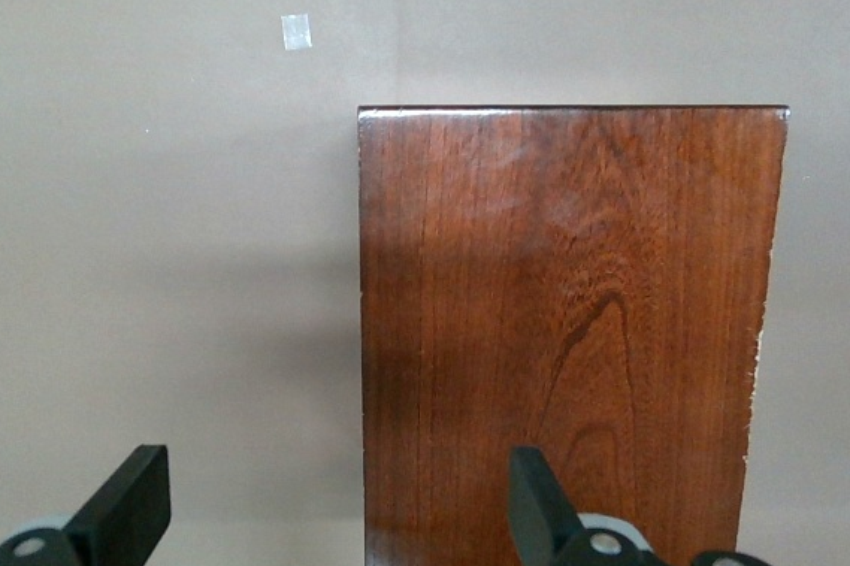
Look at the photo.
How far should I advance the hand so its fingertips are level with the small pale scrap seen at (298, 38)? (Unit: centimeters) Roughly 38.3 cm.
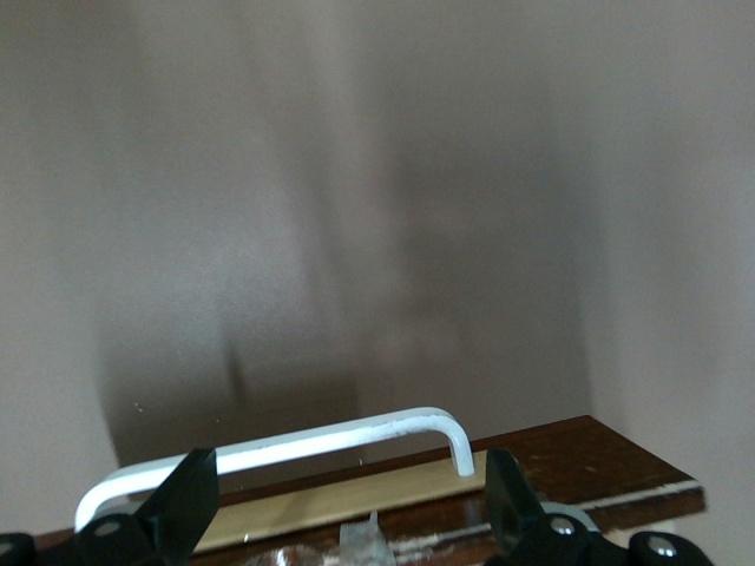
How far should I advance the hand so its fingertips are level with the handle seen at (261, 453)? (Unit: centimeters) Roughly 3.0 cm.
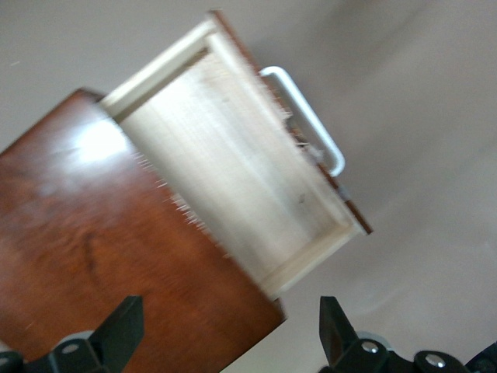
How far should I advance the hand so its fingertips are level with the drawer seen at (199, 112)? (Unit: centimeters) Roughly 24.9 cm.
